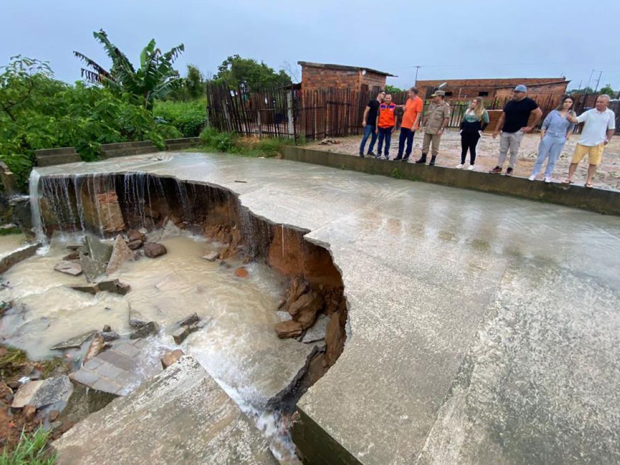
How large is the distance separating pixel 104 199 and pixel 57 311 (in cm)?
326

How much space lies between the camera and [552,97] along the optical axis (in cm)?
1405

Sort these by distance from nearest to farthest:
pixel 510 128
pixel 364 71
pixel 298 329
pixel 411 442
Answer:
1. pixel 411 442
2. pixel 298 329
3. pixel 510 128
4. pixel 364 71

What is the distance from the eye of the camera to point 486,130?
45.8 feet

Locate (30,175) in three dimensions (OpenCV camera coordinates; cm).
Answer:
(-625, -127, 715)

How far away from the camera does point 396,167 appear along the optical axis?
7132 millimetres

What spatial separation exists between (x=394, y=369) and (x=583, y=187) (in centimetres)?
532

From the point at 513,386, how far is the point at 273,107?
925cm

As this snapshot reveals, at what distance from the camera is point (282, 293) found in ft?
16.0

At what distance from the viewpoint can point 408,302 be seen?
2.73m

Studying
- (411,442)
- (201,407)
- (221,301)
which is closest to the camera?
(411,442)

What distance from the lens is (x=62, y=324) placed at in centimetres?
430

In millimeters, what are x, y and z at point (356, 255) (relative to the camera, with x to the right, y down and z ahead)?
(507, 249, 3492)

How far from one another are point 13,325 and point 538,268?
6.41 meters

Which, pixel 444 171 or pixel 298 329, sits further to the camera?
pixel 444 171

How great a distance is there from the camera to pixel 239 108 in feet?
34.5

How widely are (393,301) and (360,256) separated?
2.69 ft

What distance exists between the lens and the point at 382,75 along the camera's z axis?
48.9ft

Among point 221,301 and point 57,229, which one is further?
point 57,229

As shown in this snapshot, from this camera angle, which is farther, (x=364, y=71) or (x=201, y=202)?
(x=364, y=71)

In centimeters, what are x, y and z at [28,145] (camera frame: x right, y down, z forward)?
(-697, -215, 791)

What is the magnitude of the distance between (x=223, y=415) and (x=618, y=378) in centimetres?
256

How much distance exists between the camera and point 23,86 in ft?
27.2
